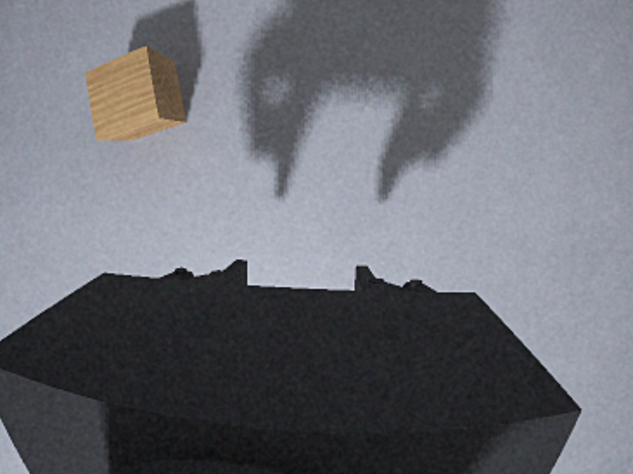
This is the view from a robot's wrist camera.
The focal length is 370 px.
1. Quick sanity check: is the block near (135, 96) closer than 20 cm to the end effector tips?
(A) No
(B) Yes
B
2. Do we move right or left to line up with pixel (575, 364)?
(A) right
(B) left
A
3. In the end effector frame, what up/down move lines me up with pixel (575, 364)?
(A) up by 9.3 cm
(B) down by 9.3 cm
B
